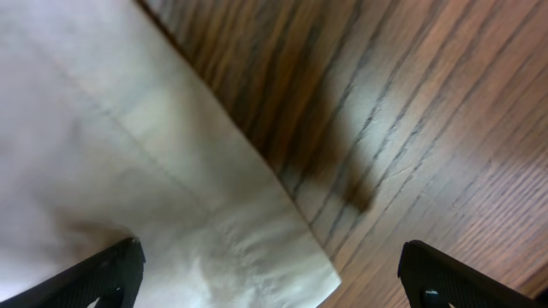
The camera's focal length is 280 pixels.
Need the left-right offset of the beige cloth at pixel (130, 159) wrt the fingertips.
43 mm left.
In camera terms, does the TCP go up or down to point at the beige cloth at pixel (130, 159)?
Nudge it up.
